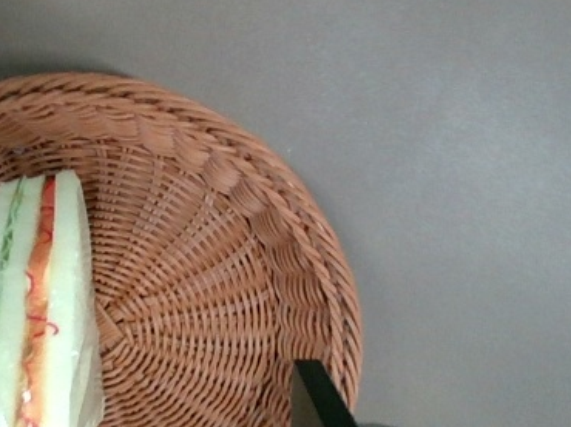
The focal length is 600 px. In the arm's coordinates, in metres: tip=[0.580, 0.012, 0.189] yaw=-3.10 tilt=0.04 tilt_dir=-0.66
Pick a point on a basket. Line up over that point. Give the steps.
Basket: pixel (210, 245)
Spot straight below the gripper: (183, 224)
Error right in the image ~ 0.014 m
Error up in the image ~ -0.013 m
Image right, in the arm's axes = (cos(yaw), sin(yaw)) = (cos(-3.10), sin(-3.10)) = (-0.999, -0.042)
Image up, in the arm's axes = (-sin(yaw), cos(yaw)) = (0.042, -0.999)
Move = error right * image right + error up * image up = 0.014 * (-0.999, -0.042) + (-0.013) * (0.042, -0.999) = (-0.015, 0.012) m
Target = tip + move = (0.580, 0.012) + (-0.015, 0.012) = (0.565, 0.024) m
Distance to move = sqrt((-0.015)**2 + 0.012**2) = 0.019 m
Lined up before the move (within 0.02 m)? 0.019 < 0.02, so yes
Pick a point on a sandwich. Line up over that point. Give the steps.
Sandwich: pixel (28, 339)
Spot straight below the gripper: (183, 224)
Error right in the image ~ -0.067 m
Error up in the image ~ -0.035 m
Image right, in the arm's axes = (cos(yaw), sin(yaw)) = (cos(-3.10), sin(-3.10)) = (-0.999, -0.042)
Image up, in the arm's axes = (-sin(yaw), cos(yaw)) = (0.042, -0.999)
Move = error right * image right + error up * image up = -0.067 * (-0.999, -0.042) + (-0.035) * (0.042, -0.999) = (0.065, 0.038) m
Target = tip + move = (0.580, 0.012) + (0.065, 0.038) = (0.645, 0.050) m
Distance to move = sqrt(0.065**2 + 0.038**2) = 0.075 m
Lined up before the move (within 0.02 m)? 0.075 >= 0.02, so no
